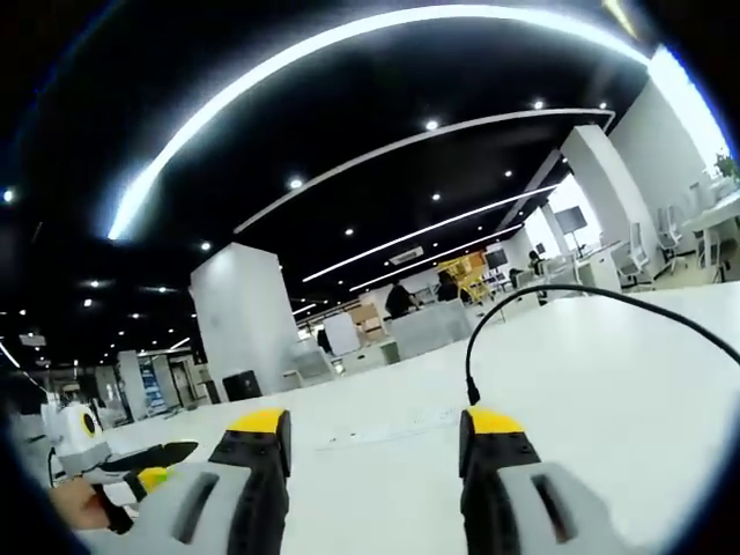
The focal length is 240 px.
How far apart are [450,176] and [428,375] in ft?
12.692

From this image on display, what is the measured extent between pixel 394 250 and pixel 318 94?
12.869 ft

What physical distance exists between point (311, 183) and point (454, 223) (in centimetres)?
356.2

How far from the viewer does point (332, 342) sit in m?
2.414

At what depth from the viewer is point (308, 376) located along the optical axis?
2417 millimetres

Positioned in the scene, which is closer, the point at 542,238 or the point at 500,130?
the point at 500,130

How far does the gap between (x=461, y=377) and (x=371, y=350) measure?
1.895 metres

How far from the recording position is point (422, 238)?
204.27 inches

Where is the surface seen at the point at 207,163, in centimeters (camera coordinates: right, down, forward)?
(-170.7, -133.8, 181.0)

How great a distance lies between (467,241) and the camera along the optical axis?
5166mm

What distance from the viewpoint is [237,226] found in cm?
286.4

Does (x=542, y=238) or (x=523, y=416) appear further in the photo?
(x=542, y=238)

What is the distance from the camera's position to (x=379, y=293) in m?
5.363

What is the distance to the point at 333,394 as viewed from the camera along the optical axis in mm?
728

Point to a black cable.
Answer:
[468, 363]

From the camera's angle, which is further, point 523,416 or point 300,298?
point 300,298

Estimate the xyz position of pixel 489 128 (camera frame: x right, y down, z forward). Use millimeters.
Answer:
(1620, -2305, 2552)

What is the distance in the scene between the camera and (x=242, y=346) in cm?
258.8
